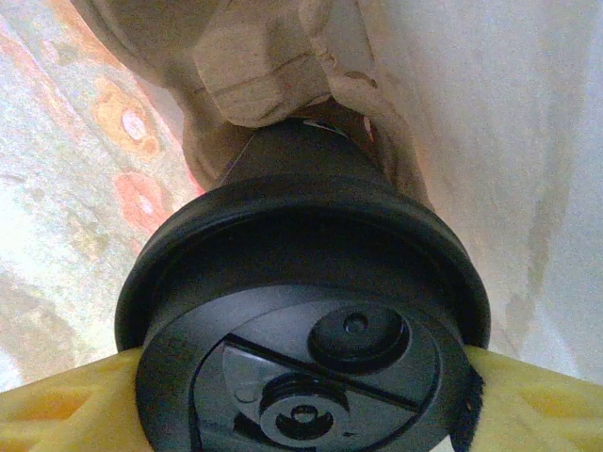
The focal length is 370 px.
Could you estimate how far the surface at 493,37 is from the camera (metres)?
0.175 metres
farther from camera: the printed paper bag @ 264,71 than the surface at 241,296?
Yes
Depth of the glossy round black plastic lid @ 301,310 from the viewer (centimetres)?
6.9 centimetres
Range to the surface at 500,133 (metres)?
0.205 metres
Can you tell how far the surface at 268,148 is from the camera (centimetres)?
11.3 centimetres
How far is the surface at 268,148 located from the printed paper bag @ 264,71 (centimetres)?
3.2 centimetres
